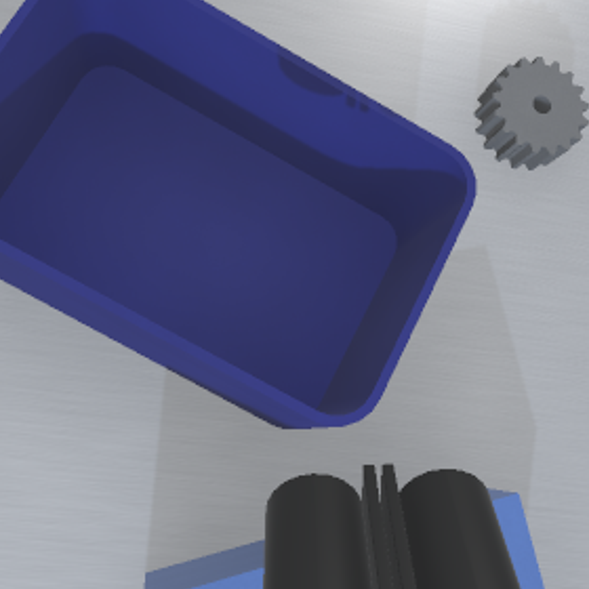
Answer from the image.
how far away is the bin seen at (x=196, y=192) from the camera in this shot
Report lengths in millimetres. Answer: 214
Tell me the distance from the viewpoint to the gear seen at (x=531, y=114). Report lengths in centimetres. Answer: 22.3
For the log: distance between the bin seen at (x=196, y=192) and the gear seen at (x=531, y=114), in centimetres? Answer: 9.8
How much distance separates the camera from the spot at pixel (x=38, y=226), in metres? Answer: 0.205
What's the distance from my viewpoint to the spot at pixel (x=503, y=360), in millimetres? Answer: 224
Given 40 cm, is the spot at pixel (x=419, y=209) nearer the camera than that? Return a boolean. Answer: true
